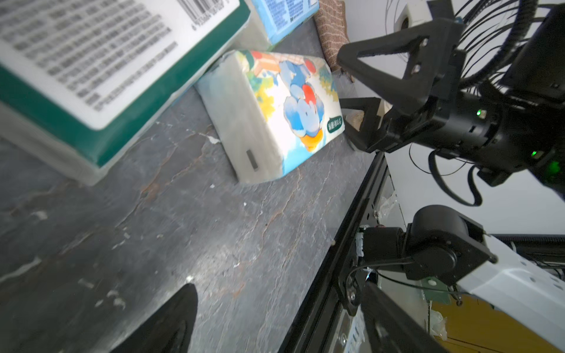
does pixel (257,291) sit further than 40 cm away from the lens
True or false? false
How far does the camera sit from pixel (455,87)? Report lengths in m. 0.164
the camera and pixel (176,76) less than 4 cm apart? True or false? false
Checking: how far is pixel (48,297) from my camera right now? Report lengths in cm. 9.3
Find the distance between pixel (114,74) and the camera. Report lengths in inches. 3.0
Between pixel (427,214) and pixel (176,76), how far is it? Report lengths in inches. 12.3
